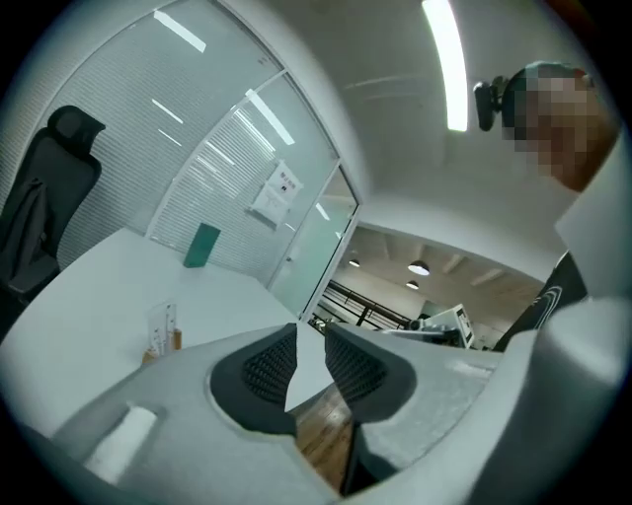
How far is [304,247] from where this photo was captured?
5.742 feet

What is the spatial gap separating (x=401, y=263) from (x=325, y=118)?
18.152 feet

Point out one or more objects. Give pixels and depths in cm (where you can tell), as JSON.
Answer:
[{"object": "notice", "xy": [277, 190], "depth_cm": 121.1}, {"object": "glass wall", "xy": [185, 156]}]

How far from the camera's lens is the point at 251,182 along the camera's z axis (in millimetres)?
1031

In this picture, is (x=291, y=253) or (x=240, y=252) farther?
(x=291, y=253)

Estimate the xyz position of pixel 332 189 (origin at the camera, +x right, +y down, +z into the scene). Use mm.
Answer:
(230, -775, 1815)

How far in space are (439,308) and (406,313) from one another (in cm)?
146.8

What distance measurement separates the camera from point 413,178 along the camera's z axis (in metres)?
2.22

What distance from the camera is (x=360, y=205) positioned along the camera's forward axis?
239.3 centimetres

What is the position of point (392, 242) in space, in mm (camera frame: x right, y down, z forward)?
(2741, -288, 4861)

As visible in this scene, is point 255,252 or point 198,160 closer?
point 198,160

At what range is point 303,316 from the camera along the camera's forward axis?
2.16m

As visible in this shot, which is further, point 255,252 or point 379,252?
point 379,252

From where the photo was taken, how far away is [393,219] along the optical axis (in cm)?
213.8

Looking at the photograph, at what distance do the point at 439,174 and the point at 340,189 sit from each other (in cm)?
189.8

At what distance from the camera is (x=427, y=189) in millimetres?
2019

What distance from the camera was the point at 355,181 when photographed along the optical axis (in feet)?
6.68

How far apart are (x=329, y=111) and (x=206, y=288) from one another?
6.494 ft
